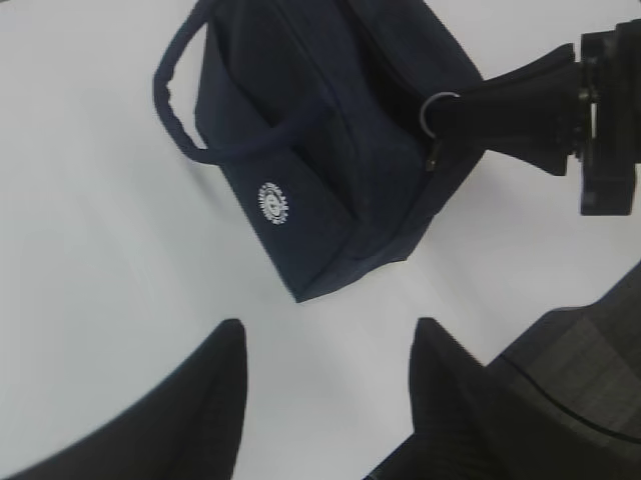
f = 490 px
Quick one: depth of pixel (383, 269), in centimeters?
45.6 cm

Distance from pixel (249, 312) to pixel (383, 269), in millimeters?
128 mm

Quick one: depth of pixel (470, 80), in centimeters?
32.7 cm

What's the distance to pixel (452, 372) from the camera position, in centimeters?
9.2 cm

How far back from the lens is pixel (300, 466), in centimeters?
38.2 cm

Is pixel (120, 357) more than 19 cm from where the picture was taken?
Yes

